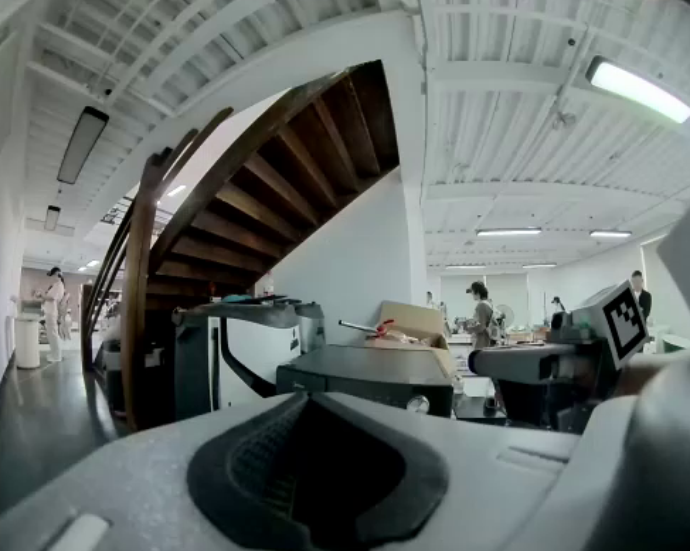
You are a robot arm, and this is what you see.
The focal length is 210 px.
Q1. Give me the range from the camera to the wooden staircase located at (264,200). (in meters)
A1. 1.7

